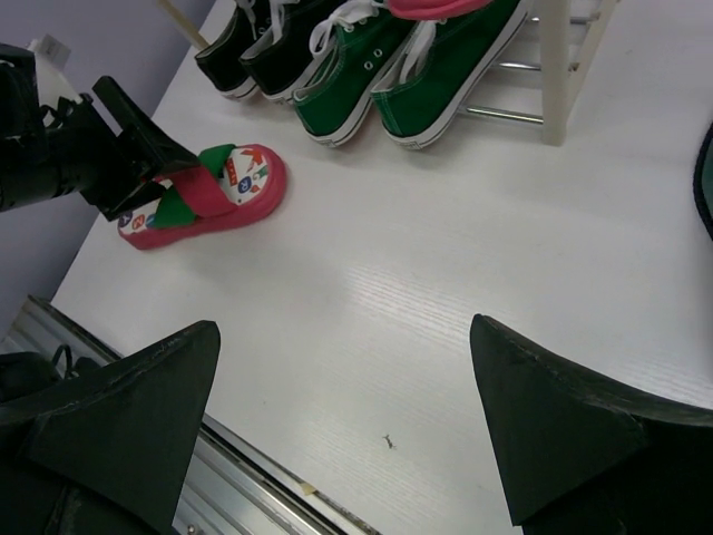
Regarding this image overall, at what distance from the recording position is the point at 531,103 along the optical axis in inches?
17.63

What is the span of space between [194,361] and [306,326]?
34.6 cm

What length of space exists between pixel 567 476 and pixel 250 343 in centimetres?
44.4

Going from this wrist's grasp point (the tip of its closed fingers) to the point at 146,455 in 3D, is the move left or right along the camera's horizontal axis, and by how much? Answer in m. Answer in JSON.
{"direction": "left", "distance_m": 0.043}

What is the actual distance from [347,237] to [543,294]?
0.210 metres

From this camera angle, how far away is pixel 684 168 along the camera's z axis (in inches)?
14.64

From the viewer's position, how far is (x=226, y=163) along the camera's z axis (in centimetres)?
55.0

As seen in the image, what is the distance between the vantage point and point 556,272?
38.7 centimetres

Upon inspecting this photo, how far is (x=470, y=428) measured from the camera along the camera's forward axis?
1.230 feet

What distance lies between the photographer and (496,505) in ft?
1.145

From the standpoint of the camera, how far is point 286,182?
0.547m

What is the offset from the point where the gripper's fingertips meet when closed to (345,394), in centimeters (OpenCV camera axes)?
(-0.7, 10.1, 28.0)

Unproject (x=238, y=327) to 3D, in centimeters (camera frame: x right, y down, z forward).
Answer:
(-13.8, 6.5, 50.7)

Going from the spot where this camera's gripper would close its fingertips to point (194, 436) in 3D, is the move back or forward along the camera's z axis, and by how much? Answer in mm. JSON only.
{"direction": "back", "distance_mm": 22}

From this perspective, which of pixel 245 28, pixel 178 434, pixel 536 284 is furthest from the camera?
pixel 245 28

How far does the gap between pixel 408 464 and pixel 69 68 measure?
2.298 feet

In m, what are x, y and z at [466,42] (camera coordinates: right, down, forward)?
(0.103, -0.217, 0.417)

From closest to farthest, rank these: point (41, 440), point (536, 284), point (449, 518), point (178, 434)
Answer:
point (41, 440) < point (178, 434) < point (449, 518) < point (536, 284)

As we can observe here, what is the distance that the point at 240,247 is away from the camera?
0.544 meters

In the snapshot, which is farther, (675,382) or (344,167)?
(344,167)

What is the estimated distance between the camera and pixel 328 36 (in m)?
0.429

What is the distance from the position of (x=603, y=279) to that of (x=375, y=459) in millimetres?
254

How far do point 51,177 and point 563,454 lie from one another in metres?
0.414

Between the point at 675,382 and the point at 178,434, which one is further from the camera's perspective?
the point at 675,382

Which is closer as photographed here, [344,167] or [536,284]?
[536,284]

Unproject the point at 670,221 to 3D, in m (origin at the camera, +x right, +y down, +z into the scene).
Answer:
(0.260, -0.041, 0.363)

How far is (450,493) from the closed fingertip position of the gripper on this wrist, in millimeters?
285
